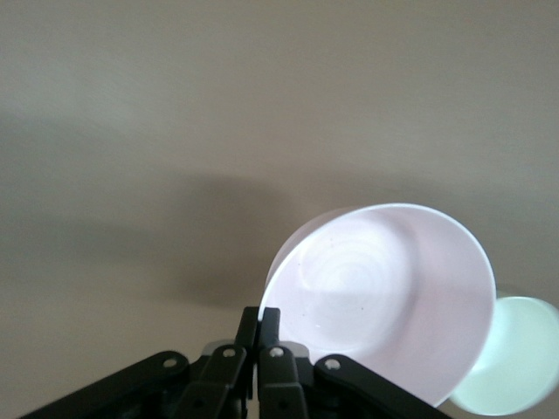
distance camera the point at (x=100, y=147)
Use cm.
~27.5 centimetres
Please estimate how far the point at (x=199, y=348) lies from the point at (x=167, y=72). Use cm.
~24.4 centimetres
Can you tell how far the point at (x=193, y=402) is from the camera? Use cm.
~8.8 centimetres
